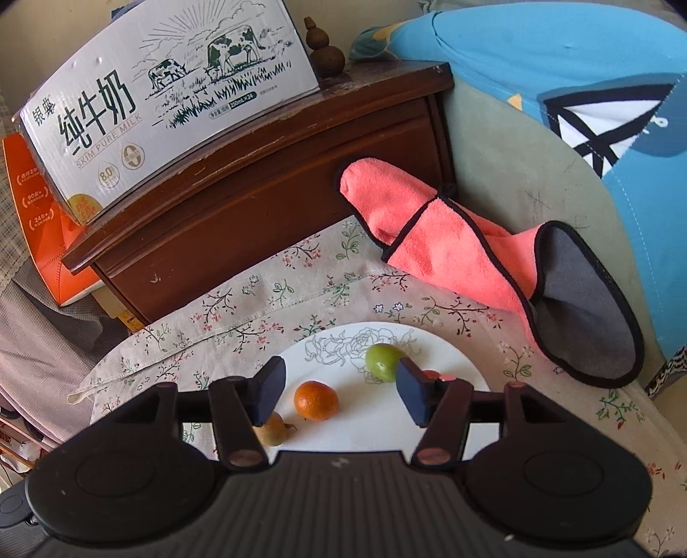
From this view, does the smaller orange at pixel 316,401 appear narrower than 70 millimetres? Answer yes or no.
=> yes
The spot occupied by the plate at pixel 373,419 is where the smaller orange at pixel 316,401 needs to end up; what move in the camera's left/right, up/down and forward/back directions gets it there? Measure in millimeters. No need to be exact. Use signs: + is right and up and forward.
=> 41, -16, 4
